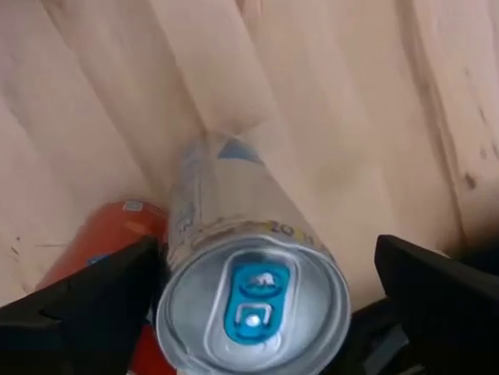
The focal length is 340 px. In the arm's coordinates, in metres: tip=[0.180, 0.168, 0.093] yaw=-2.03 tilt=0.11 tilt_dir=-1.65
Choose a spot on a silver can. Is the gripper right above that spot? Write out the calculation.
Silver can: at (255, 305)
Going straight down, the gripper lands at: (272, 247)
Offset right in the image ≈ -0.009 m
Offset up in the image ≈ -0.006 m
Image right, in the arm's axes = (cos(yaw), sin(yaw)) = (cos(-2.03), sin(-2.03)) = (-0.443, -0.896)
Image up, in the arm's axes = (-sin(yaw), cos(yaw)) = (0.896, -0.443)
Move = offset right · image right + offset up · image up = -0.009 · (-0.443, -0.896) + (-0.006) · (0.896, -0.443) = (-0.001, 0.011) m
Goal = tip + move = (0.180, 0.168) + (-0.001, 0.011) = (0.179, 0.179) m
Length of the move = √((-0.001)² + 0.011²) = 0.011 m
Lined up (within 0.02 m)? 0.011 < 0.02, so yes
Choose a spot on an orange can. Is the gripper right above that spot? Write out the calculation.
Orange can: at (128, 220)
Going straight down, the gripper lands at: (272, 247)
Offset right in the image ≈ -0.064 m
Offset up in the image ≈ -0.022 m, ignoring height (the point only appears above the landing spot because of the viewpoint)
Image right, in the arm's axes = (cos(yaw), sin(yaw)) = (cos(-2.03), sin(-2.03)) = (-0.443, -0.896)
Image up, in the arm's axes = (-sin(yaw), cos(yaw)) = (0.896, -0.443)
Move = offset right · image right + offset up · image up = -0.064 · (-0.443, -0.896) + (-0.022) · (0.896, -0.443) = (0.009, 0.067) m
Goal = tip + move = (0.180, 0.168) + (0.009, 0.067) = (0.189, 0.235) m
Length of the move = √(0.009² + 0.067²) = 0.068 m
Lined up (within 0.02 m)? 0.068 ≥ 0.02, so no
